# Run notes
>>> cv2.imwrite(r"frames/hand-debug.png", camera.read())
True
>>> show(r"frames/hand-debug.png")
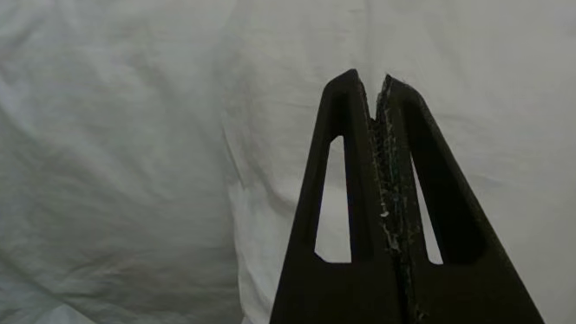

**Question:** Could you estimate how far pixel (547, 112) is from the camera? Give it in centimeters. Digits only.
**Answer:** 39

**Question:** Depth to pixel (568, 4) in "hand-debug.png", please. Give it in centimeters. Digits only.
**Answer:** 40

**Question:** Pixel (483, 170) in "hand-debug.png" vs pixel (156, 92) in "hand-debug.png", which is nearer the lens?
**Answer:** pixel (483, 170) in "hand-debug.png"

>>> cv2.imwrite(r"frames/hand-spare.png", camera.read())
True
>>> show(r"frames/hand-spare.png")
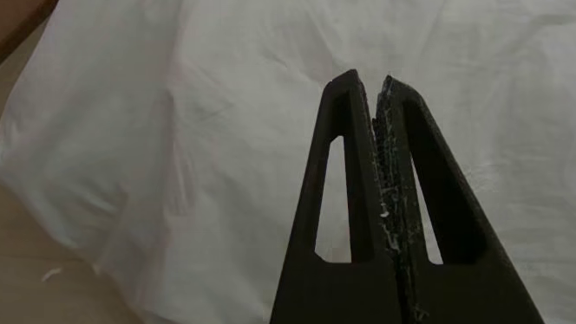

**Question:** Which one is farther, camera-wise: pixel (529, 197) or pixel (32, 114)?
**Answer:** pixel (32, 114)

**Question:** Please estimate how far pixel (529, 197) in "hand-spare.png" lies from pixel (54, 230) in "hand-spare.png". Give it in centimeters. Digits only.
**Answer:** 55

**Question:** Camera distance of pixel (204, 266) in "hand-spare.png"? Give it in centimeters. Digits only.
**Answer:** 58

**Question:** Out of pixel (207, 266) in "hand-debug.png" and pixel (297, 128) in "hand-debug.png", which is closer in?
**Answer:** pixel (297, 128) in "hand-debug.png"

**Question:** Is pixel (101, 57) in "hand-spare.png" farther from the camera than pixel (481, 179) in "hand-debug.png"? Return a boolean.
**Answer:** true

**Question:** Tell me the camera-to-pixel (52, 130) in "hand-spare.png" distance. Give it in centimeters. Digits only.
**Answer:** 64

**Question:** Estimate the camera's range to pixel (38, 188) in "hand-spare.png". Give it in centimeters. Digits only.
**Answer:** 68

